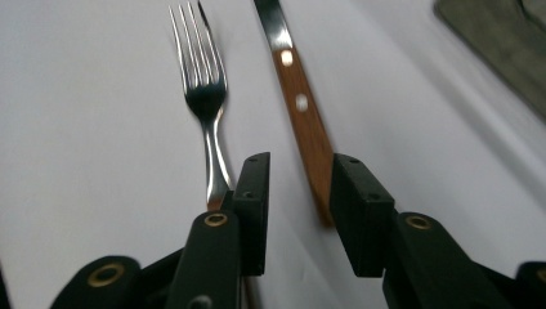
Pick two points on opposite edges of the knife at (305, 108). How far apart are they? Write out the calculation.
Physical span ~ 1.5 cm
Endpoints: (289, 114), (316, 106)
Apparent span = sqrt((316 - 289)**2 + (114 - 106)**2) = 28 px
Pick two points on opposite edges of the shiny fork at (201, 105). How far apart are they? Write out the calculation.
Physical span ~ 1.9 cm
Endpoints: (189, 108), (223, 102)
Apparent span = sqrt((223 - 189)**2 + (108 - 102)**2) = 35 px
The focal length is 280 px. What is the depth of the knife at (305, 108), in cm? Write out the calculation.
Depth = focal length * physical span / apparent span = 280 * 1.5 / 28 = 15.0 cm
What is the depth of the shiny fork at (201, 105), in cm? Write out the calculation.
Depth = focal length * physical span / apparent span = 280 * 1.9 / 35 = 15.2 cm
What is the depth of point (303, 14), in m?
0.165
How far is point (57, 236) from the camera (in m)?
0.137
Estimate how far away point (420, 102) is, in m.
0.145
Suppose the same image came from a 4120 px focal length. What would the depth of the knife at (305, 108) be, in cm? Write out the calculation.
Depth = focal length * physical span / apparent span = 4120 * 1.5 / 28 = 220.7 cm
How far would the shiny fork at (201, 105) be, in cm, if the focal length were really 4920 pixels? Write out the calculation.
Depth = focal length * physical span / apparent span = 4920 * 1.9 / 35 = 267.1 cm
